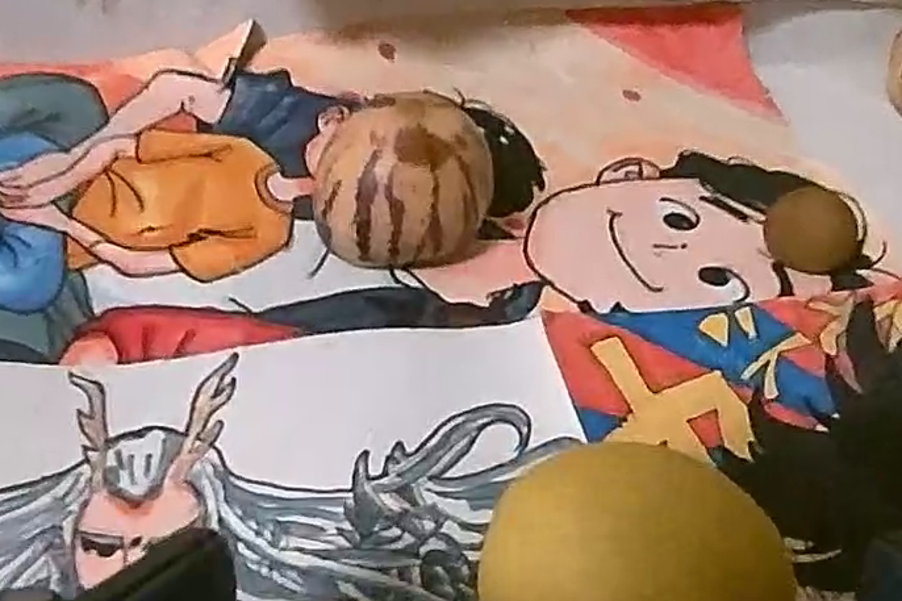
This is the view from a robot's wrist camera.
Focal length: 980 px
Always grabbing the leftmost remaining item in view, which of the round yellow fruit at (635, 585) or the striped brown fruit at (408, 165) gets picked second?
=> The round yellow fruit
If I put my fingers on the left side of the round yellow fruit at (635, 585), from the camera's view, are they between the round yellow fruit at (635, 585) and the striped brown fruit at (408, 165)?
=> Yes
